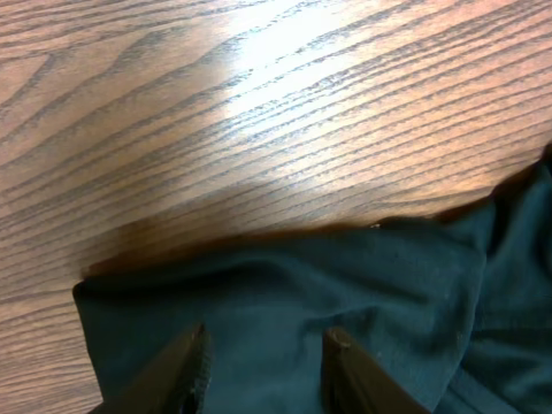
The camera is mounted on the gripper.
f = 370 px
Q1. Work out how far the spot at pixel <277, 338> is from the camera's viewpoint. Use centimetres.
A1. 22.9 centimetres

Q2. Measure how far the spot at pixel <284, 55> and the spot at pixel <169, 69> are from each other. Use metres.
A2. 0.061 metres

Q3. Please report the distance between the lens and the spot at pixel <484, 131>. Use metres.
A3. 0.233 metres

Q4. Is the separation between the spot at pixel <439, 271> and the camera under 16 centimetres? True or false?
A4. False

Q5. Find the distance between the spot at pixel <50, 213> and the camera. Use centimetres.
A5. 20.2 centimetres

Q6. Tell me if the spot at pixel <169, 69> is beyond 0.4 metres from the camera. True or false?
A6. False

